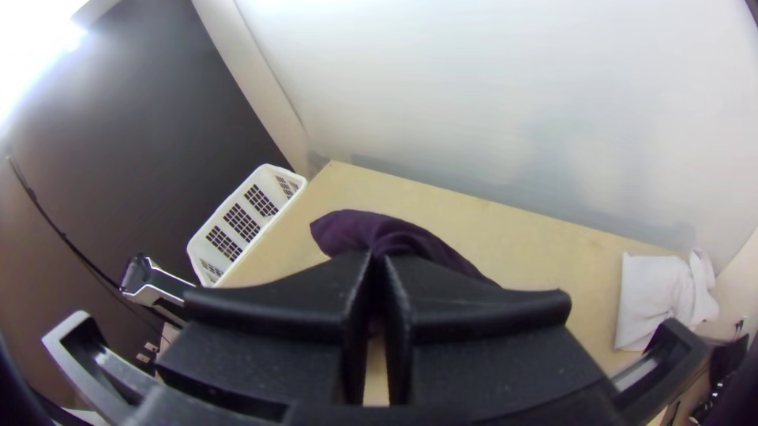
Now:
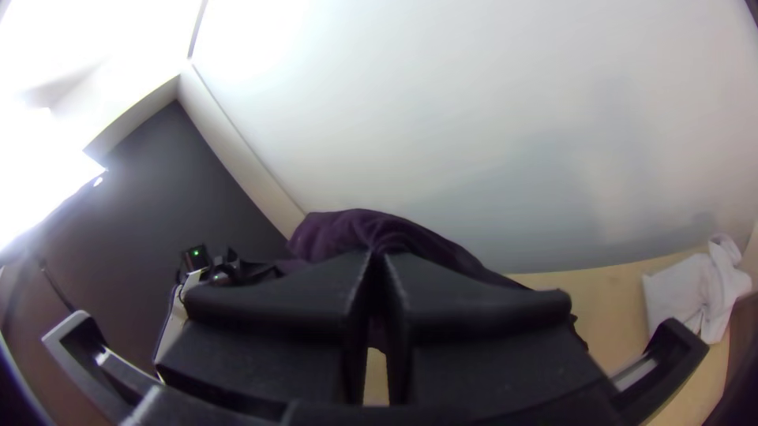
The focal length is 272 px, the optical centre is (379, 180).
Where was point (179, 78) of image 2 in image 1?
out of view
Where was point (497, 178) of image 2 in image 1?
[507, 99]
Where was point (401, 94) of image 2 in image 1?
out of view
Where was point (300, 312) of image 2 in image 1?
on the gripper
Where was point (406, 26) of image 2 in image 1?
out of view
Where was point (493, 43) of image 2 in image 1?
out of view
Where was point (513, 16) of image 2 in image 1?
out of view
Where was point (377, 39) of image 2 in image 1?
out of view
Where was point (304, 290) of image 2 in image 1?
on the gripper
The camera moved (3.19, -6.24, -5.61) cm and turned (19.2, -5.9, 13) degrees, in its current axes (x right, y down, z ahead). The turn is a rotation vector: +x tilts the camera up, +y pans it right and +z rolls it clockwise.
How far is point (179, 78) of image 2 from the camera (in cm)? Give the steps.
Same point in image 1: out of view, so can't triangulate
Depth ≈ 119.9 cm
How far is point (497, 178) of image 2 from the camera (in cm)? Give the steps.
Same point in image 1: (507, 99)
Lens distortion: too large to triangulate
Depth ≈ 61.8 cm
